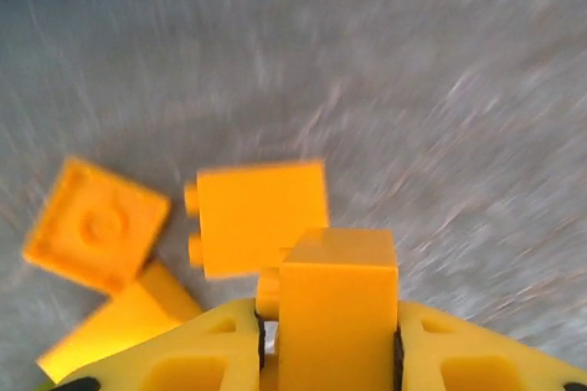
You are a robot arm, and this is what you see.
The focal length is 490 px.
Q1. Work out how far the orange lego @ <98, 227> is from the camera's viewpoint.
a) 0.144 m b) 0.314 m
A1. a

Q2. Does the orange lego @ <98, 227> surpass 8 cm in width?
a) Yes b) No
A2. b

